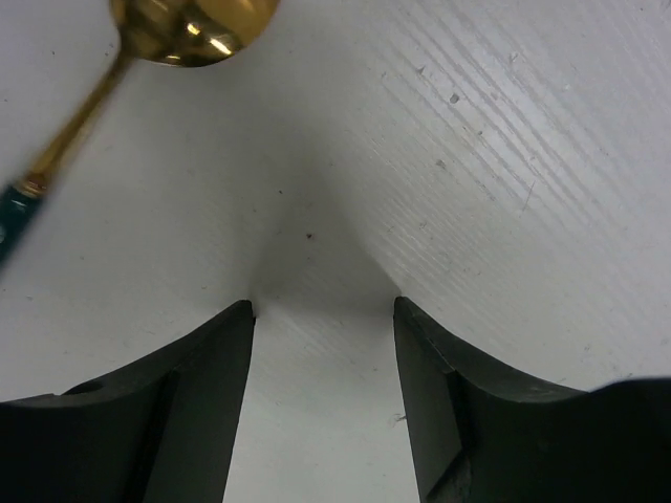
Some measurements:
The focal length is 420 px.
Input: Checking alignment with the gold spoon at (169, 31): does the arm go left or right?
A: left
B: right
Output: A
Input: Tool tip moves 3 inches along its heading. Still short of the gold spoon at (169, 31) afterwards?
A: No
B: Yes
Output: A
